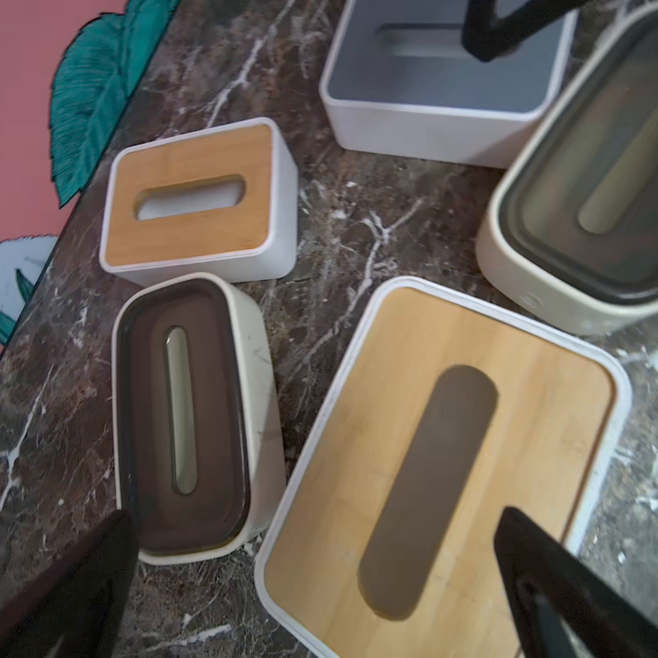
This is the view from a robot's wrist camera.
### What's the remaining forward stroke to the bamboo-lidded tissue box at x=202, y=202? I need it in centimetres.
About 28.6 centimeters, forward only.

### In the wrist cam, what up/down offset separates the end effector's pointing axis from the bamboo-lidded tissue box at x=202, y=202? I need it in centimetres.
Roughly 2.5 centimeters up.

### How far left or right of the fingertips is the bamboo-lidded tissue box at x=202, y=202? I need it in centimetres.
About 10.0 centimeters to the left, I think.

